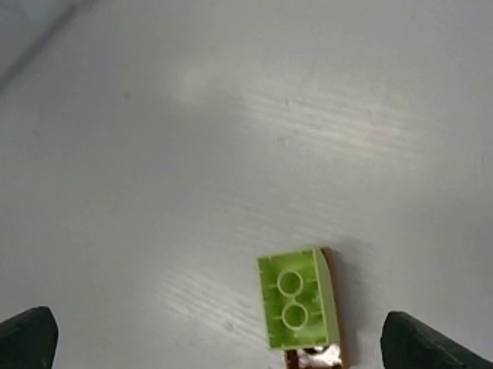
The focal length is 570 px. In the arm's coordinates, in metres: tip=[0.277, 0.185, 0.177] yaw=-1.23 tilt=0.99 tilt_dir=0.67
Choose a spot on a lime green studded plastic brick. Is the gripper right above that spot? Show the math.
Lime green studded plastic brick: at (301, 312)
Going straight down, the gripper lands at: (369, 299)
Error right in the image ≈ -0.028 m
Error up in the image ≈ -0.006 m
Image right, in the arm's axes = (cos(yaw), sin(yaw)) = (cos(-1.23), sin(-1.23)) = (0.334, -0.942)
Image up, in the arm's axes = (-sin(yaw), cos(yaw)) = (0.942, 0.334)
Move = error right · image right + error up · image up = -0.028 · (0.334, -0.942) + (-0.006) · (0.942, 0.334) = (-0.015, 0.024) m
New position = tip + move = (0.277, 0.185) + (-0.015, 0.024) = (0.262, 0.209) m
Length of the move = √((-0.015)² + 0.024²) = 0.028 m
Lined up (within 0.02 m)? 0.028 ≥ 0.02, so no
